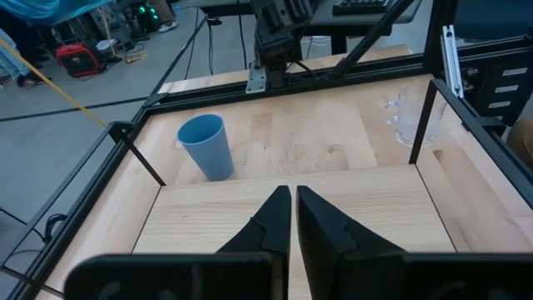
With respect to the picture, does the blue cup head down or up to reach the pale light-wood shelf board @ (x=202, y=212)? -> Down
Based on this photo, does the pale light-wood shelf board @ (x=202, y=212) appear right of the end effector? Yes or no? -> No
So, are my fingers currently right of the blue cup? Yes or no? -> Yes
